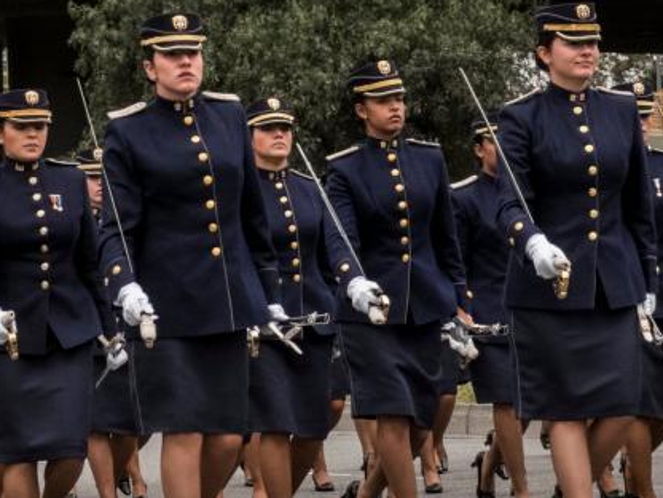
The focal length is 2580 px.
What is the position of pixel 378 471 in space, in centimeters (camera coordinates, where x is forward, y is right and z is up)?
(1097, 20, -95)

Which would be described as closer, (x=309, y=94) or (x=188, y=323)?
(x=188, y=323)

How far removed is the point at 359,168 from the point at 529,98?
1.15 m

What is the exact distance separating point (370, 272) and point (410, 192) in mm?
383

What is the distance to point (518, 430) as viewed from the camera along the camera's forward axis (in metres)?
12.8

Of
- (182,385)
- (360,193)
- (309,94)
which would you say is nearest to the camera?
(182,385)

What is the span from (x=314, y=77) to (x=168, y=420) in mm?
20636

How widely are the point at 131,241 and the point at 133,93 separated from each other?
23277mm

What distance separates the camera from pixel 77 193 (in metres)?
10.4

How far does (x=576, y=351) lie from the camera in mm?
9953

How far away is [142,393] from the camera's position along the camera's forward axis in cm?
928

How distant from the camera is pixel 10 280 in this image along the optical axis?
33.3 feet

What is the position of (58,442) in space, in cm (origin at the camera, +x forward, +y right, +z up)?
(986, -105, -74)

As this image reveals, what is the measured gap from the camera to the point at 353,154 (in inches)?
438

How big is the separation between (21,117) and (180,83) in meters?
1.06

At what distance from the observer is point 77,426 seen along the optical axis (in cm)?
993

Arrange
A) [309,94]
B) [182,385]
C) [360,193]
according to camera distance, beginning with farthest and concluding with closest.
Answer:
[309,94], [360,193], [182,385]

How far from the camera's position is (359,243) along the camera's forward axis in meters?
11.1

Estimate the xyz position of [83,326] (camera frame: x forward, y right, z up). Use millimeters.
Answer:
(10135, -976, -305)

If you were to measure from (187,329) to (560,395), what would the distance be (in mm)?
1522

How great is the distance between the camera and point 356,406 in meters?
10.7

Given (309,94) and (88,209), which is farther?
(309,94)
